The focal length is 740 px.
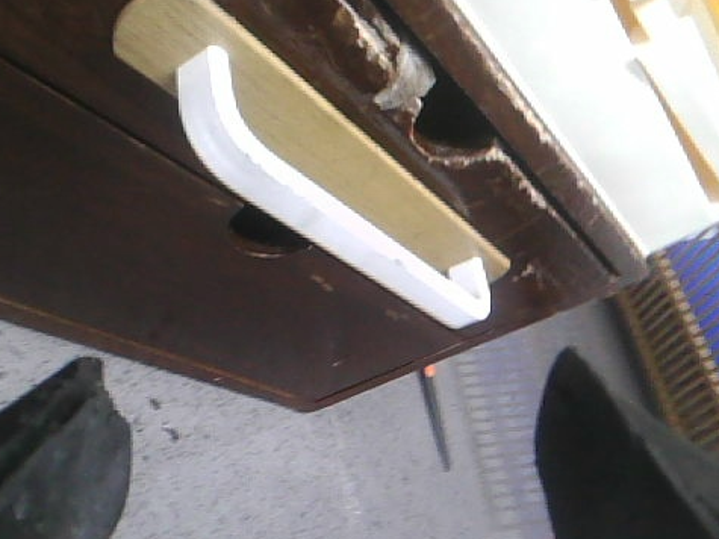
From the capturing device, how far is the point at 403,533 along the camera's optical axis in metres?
0.478

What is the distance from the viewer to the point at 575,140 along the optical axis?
0.264 m

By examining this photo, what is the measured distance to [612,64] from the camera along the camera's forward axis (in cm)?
23.4

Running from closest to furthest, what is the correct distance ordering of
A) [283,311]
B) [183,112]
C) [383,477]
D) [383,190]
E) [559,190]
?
[183,112] → [383,190] → [559,190] → [283,311] → [383,477]

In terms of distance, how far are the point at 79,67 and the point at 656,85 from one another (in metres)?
0.179

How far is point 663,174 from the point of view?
0.956 feet

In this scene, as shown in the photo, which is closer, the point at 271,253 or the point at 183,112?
the point at 183,112

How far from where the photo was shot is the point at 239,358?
36.0 cm

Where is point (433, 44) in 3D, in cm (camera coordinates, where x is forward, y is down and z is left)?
(20.6, -6.3, -2.1)

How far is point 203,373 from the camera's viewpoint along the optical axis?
36.2 cm

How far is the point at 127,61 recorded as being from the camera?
0.618ft

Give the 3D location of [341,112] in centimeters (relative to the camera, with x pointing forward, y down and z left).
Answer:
(22.0, -4.7, 0.5)

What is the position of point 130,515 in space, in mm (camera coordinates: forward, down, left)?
(304, 100, 93)

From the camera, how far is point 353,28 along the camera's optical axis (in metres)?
0.195

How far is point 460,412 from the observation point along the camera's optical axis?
635 mm

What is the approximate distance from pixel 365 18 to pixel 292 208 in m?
0.053

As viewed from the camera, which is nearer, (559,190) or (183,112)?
(183,112)

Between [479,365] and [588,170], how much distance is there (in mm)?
454

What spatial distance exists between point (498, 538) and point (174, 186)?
1.520 feet

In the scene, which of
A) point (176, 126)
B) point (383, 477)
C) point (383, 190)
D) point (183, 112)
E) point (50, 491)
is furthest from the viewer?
point (383, 477)

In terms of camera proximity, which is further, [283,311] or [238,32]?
[283,311]

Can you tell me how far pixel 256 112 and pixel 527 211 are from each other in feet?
0.415

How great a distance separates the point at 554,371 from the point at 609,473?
0.021m
